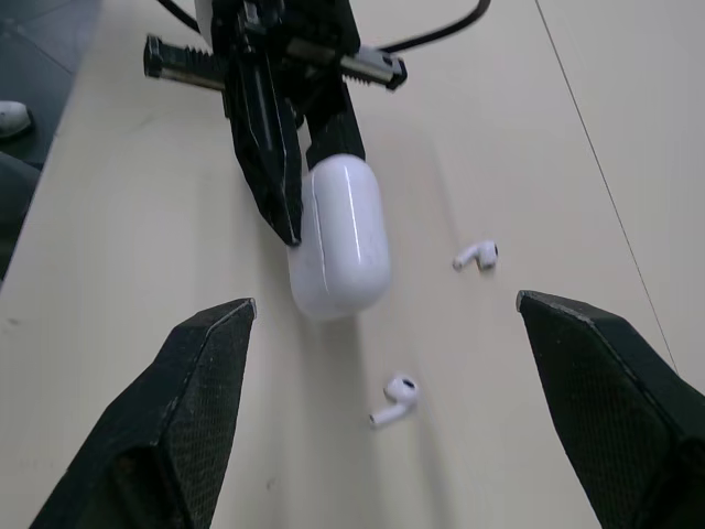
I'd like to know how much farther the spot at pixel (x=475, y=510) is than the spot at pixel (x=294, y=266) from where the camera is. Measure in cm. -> 6.6
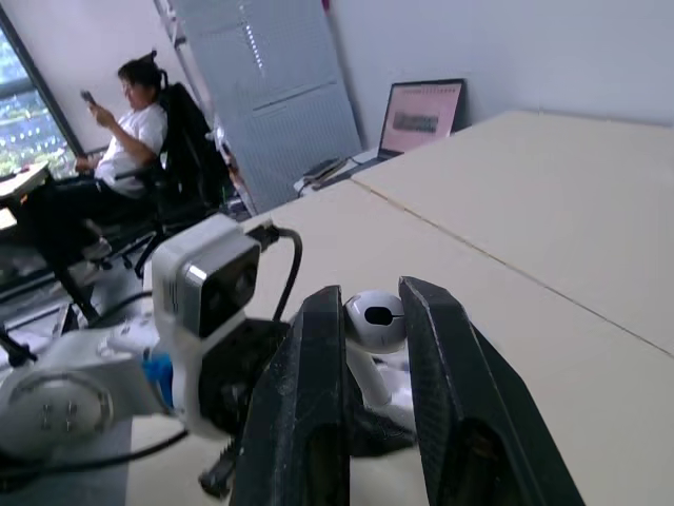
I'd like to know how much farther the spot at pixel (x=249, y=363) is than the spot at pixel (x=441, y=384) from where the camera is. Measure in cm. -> 14.0
